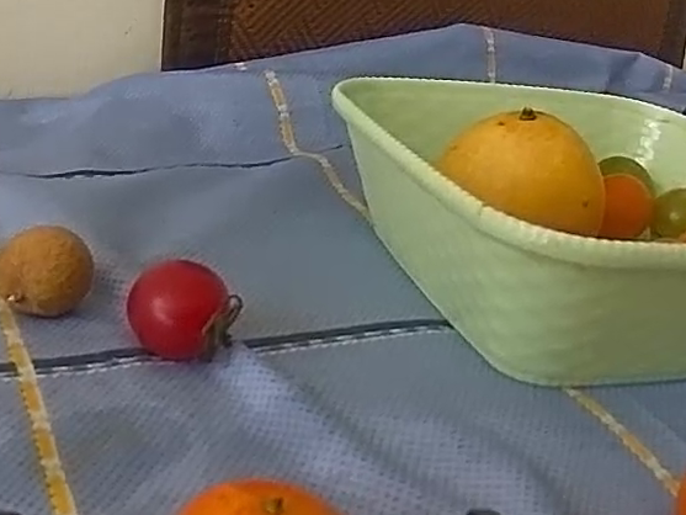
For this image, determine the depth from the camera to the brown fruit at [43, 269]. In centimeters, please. The brown fruit at [43, 269] sits 26.1 centimeters from the camera.
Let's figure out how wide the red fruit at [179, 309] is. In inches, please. The real width of the red fruit at [179, 309] is roughly 1.2 inches.
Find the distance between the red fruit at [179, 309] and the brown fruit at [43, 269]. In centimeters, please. Going straight from the red fruit at [179, 309] to the brown fruit at [43, 269] covers 4.5 centimeters.
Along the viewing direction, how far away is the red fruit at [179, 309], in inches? The distance from the camera to the red fruit at [179, 309] is 9.7 inches.
